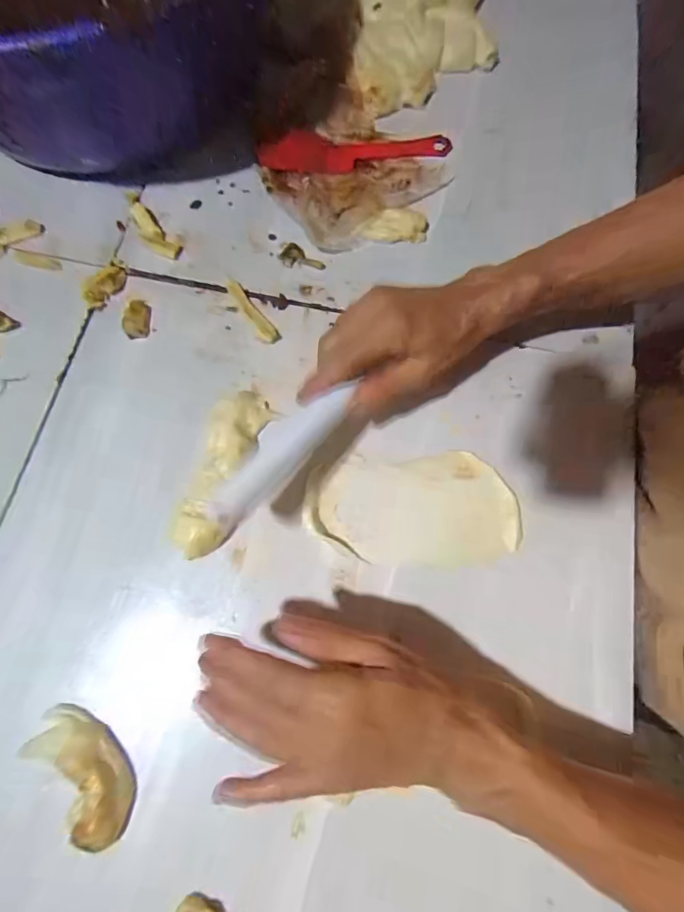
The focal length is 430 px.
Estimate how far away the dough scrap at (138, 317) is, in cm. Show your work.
Opposite edges: (136, 299), (136, 339)
True size: about 3.7 cm
Size in the image = 339 - 299 = 40 px
Distance = focal length * true size / size in the image = 430 * 3.7 / 40 = 39.8 cm
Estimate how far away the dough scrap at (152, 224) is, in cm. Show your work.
Opposite edges: (127, 197), (178, 257)
True size: about 7.5 cm
Size in the image = sqrt((178 - 127)^2 + (257 - 197)^2) = 79 px
Distance = focal length * true size / size in the image = 430 * 7.5 / 79 = 40.8 cm
